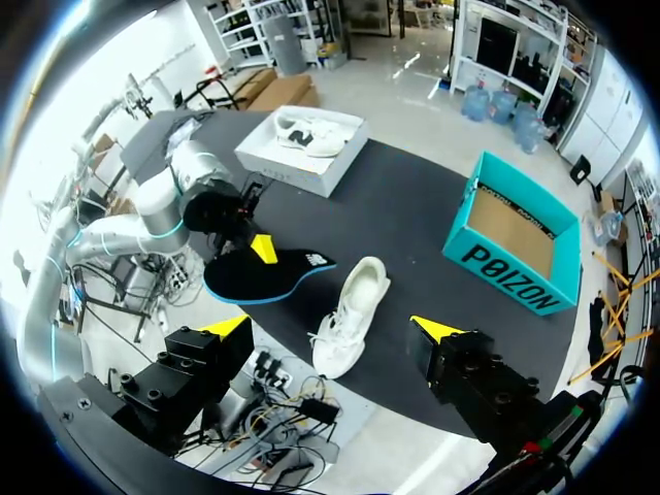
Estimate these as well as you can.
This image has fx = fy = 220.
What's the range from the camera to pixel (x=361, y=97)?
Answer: Its depth is about 212 centimetres.
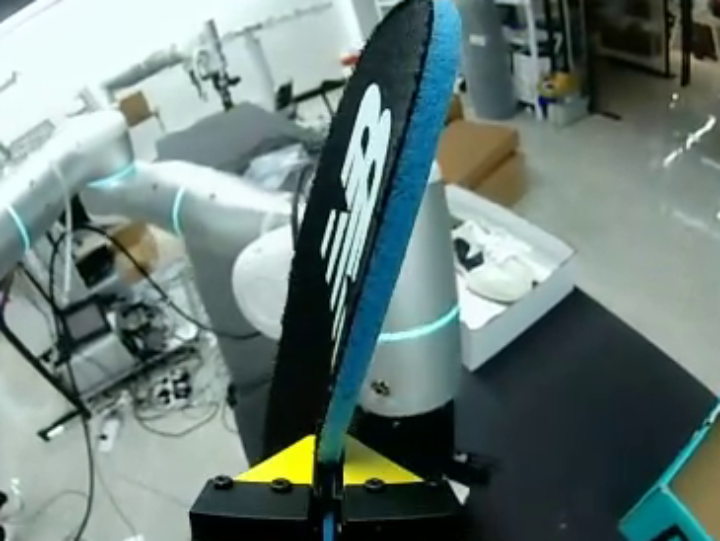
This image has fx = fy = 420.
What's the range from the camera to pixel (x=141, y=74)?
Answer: Its depth is about 125 centimetres.
